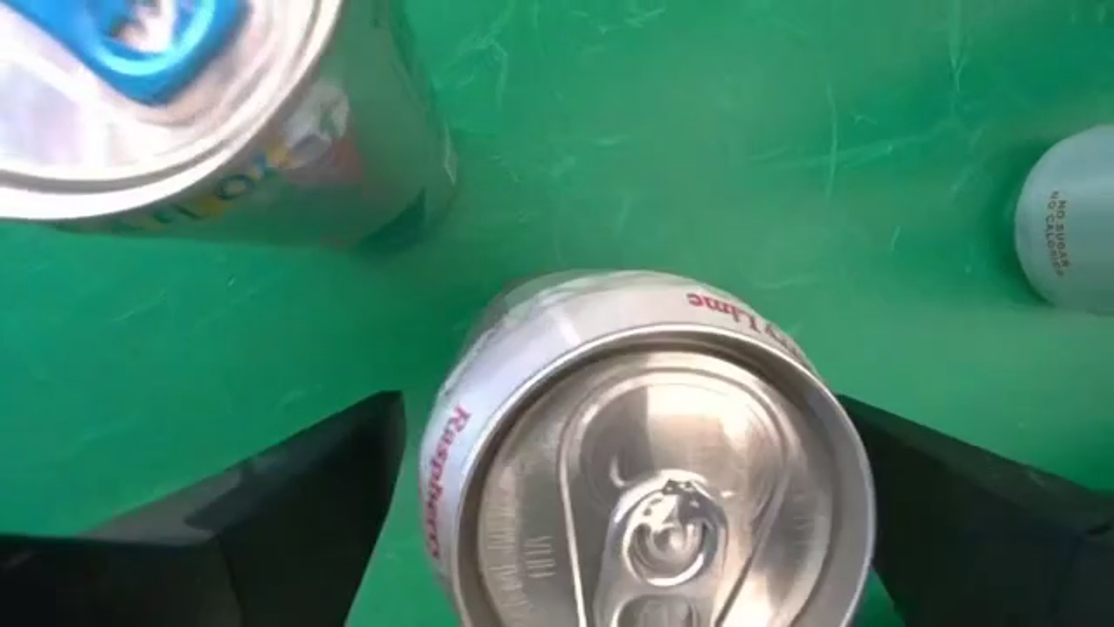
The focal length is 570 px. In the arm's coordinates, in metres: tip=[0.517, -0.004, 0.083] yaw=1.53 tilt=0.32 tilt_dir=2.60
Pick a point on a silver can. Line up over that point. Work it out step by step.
Silver can: pixel (644, 471)
Spot straight below the gripper: (614, 417)
Error right in the image: about -0.003 m
Error up in the image: about 0.000 m
Image right, in the arm's axes = (cos(yaw), sin(yaw)) = (cos(1.53), sin(1.53)) = (0.041, 0.999)
Image up, in the arm's axes = (-sin(yaw), cos(yaw)) = (-0.999, 0.041)
Move = error right * image right + error up * image up = -0.003 * (0.041, 0.999) + 0.000 * (-0.999, 0.041) = (0.000, -0.003) m
New position = tip + move = (0.517, -0.004) + (0.000, -0.003) = (0.517, -0.007) m
Distance to move = sqrt(0.000^2 + (-0.003)^2) = 0.003 m
Lined up before the move (within 0.02 m)? 0.003 < 0.02, so yes
